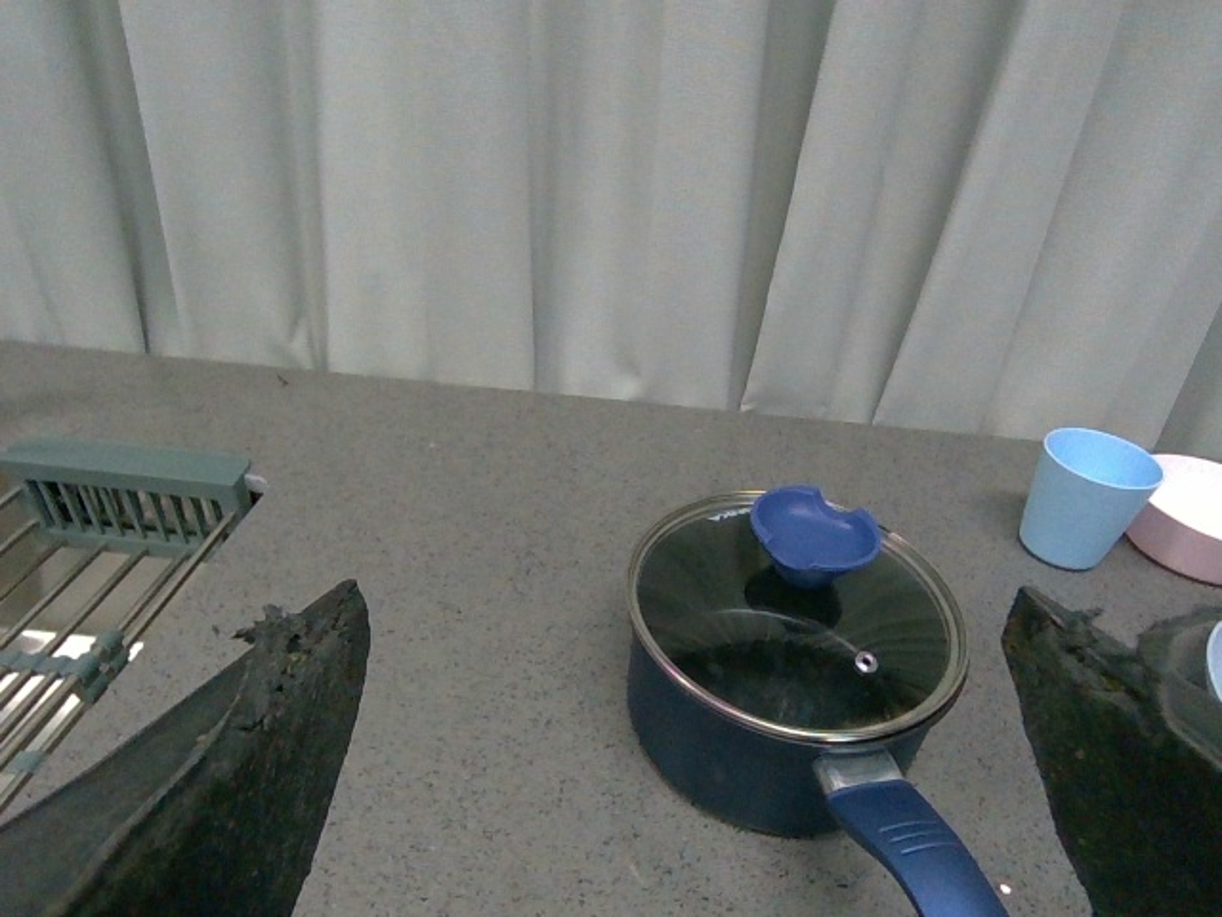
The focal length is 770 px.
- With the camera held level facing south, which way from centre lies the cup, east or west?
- west
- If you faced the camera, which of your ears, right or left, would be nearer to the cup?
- left
